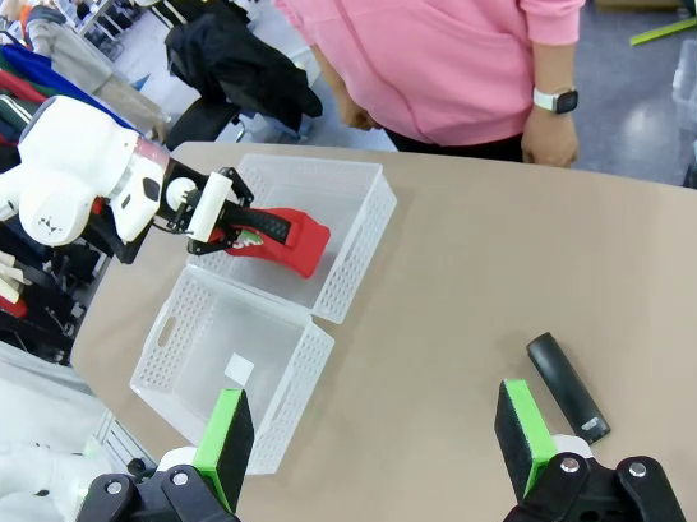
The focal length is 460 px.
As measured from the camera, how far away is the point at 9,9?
6.597ft

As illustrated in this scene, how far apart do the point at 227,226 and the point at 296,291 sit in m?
0.14

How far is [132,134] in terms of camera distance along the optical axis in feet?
1.63

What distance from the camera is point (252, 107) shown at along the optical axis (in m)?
2.15

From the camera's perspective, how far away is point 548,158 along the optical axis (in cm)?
63.2

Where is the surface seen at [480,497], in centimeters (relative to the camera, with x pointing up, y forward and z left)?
(-24.1, 41.8, -13.3)

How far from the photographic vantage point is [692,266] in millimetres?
399

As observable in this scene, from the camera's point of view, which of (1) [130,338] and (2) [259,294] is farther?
(1) [130,338]

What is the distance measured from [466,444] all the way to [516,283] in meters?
0.19

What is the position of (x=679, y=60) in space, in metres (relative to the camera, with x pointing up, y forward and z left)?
(0.757, 1.300, -1.229)

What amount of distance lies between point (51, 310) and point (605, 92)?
10.982ft

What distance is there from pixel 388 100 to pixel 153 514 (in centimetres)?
69.0

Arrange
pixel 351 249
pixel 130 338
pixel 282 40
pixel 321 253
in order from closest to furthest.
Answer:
pixel 351 249 < pixel 321 253 < pixel 130 338 < pixel 282 40

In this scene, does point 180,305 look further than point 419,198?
Yes

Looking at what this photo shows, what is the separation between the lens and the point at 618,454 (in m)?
0.37

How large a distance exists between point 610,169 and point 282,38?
7.608ft

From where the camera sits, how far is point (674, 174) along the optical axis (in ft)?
4.23

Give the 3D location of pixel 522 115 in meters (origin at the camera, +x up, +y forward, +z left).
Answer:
(0.225, 0.656, -0.267)

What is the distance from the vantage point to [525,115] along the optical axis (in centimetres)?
65.8

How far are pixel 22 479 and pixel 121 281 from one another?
498mm

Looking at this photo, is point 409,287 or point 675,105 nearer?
point 409,287

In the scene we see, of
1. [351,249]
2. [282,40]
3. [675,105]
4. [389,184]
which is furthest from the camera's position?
[282,40]

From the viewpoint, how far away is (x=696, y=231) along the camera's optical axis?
0.41 m
